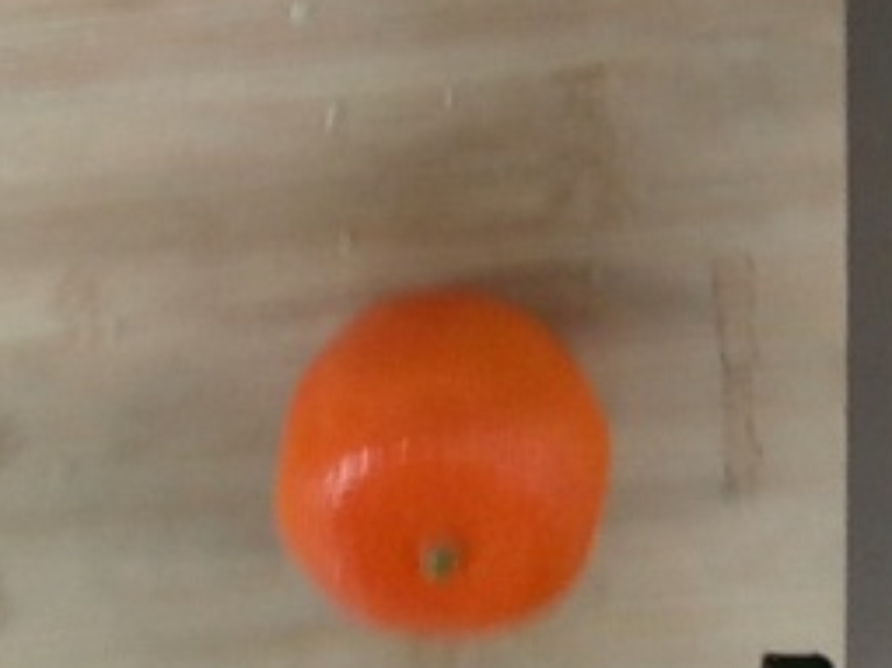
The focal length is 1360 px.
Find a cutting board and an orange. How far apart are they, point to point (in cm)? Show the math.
Cutting board: pixel (131, 176), depth ~ 30.7 cm
Orange: pixel (442, 487), depth ~ 27.1 cm
Gap across the image ~ 9.4 cm
Depth gap = 30.7 - 27.1 = 3.6 cm
Total distance = sqrt(gap across the image**2 + depth gap**2) = sqrt(9.4**2 + 3.6**2) = 10.1 cm
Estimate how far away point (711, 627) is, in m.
0.356
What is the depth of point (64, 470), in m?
0.343
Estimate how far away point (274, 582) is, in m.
0.355
